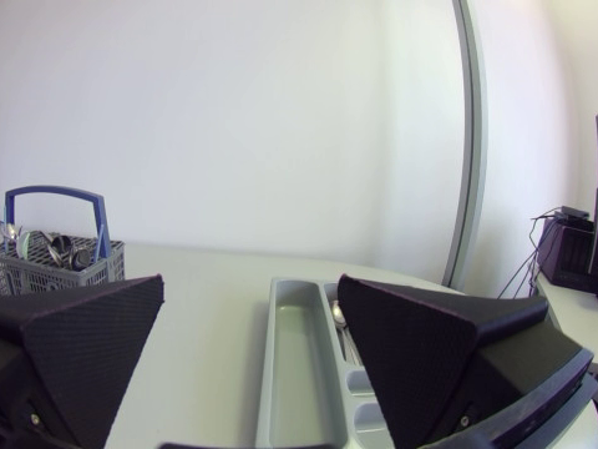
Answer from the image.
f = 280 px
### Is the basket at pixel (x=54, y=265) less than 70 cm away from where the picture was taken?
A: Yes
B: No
A

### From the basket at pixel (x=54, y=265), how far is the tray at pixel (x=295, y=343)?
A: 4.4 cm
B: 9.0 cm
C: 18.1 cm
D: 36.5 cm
D

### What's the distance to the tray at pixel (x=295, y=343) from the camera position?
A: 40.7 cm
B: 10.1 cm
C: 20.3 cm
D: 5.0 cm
A

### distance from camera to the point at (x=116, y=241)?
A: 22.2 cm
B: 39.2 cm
B

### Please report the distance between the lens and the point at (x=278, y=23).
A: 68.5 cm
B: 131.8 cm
A

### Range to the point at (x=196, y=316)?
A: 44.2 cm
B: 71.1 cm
A

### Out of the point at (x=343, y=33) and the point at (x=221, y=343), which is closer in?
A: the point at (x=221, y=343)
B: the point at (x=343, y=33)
A

